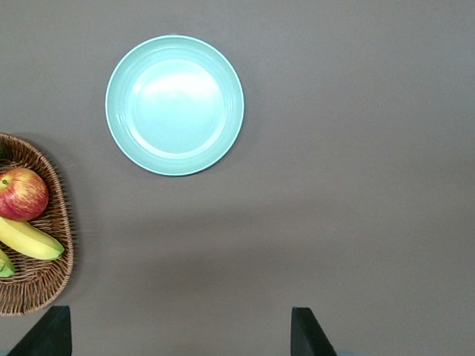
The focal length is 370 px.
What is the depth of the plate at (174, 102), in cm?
52.5
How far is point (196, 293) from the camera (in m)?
0.586
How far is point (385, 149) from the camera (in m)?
0.560
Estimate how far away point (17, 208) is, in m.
0.503
